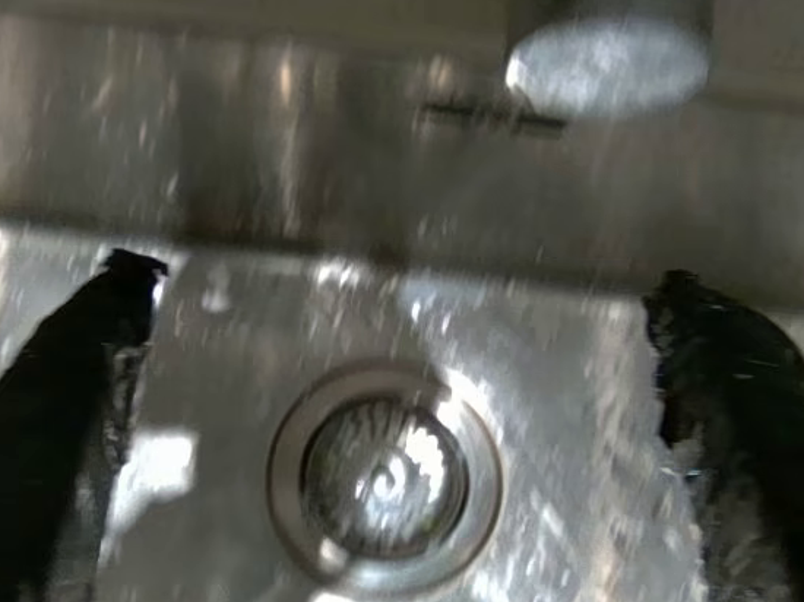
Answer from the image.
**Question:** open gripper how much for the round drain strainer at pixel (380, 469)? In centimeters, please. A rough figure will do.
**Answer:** 11 centimeters

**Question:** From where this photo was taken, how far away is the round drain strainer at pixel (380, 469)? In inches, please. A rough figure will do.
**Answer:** 18 inches

